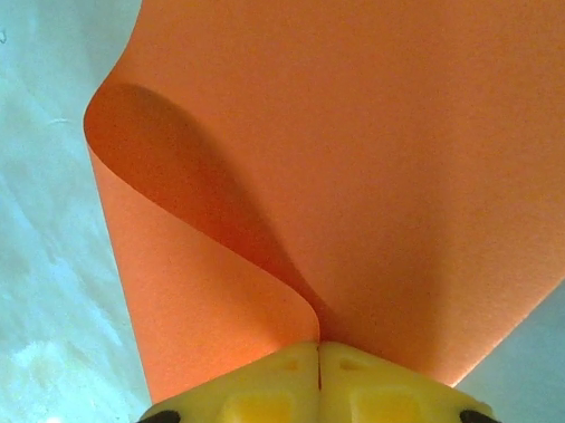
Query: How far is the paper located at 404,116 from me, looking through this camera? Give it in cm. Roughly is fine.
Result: about 7 centimeters
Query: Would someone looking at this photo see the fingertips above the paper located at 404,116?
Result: no
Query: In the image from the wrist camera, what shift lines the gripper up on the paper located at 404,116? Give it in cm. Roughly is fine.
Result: 1 centimeter right; 5 centimeters up
